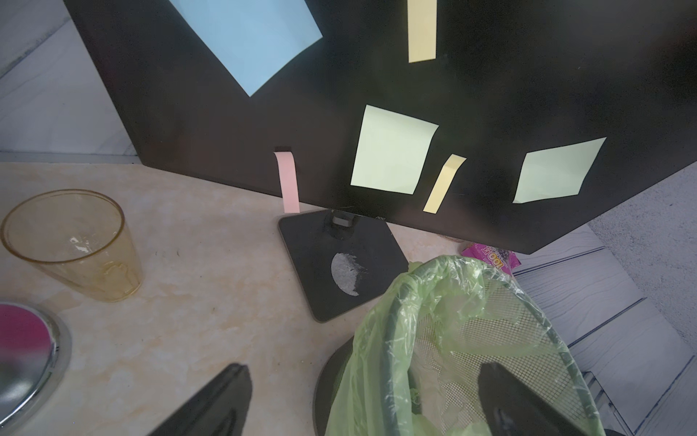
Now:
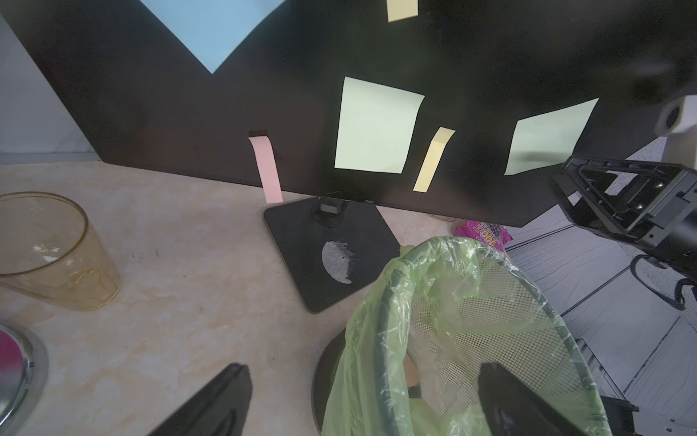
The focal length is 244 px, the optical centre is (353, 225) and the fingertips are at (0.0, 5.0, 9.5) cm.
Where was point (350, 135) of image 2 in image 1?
[367, 156]
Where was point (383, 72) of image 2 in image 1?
[402, 103]
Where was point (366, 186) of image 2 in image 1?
[378, 203]
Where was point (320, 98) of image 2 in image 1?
[342, 122]
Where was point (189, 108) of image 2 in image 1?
[225, 124]
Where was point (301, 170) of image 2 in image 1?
[318, 184]
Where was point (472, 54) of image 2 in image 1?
[485, 92]
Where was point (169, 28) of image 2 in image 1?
[218, 57]
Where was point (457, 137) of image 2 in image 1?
[467, 164]
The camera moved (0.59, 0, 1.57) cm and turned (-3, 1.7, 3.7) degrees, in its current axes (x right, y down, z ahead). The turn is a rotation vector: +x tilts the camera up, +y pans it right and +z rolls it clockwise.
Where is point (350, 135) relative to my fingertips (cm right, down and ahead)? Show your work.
Match in image 1: (367, 156)
Lens distortion: small
Corrected for the turn = (367, 156) rotated by (3, -1.7, -3.7) degrees = (355, 142)
Disparity in y = 142 - 135 = 7 px, too small to triangulate
Depth ≈ 23.5 cm
Right of the camera ≈ -0.3 cm
Down from the camera ≈ -8.2 cm
From the fingertips = (right, down, depth) - fingertips = (-0.3, -8.2, 23.5) - (0.0, 5.0, 9.5) = (-0.3, -13.2, 14.0) cm
Between the fingers? no
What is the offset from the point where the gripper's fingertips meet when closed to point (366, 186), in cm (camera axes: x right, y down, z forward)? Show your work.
Match in image 1: (378, 203)
Lens distortion: small
Corrected for the turn = (378, 203) rotated by (3, -1.7, -3.7) degrees = (369, 189)
Disparity in x = 369 - 366 = 3 px, too small to triangulate
Depth ≈ 31.8 cm
Right of the camera ≈ 1.6 cm
Down from the camera ≈ -4.8 cm
From the fingertips = (right, down, depth) - fingertips = (1.6, -4.8, 31.8) - (0.0, 5.0, 9.5) = (1.6, -9.8, 22.3) cm
Between the fingers? no
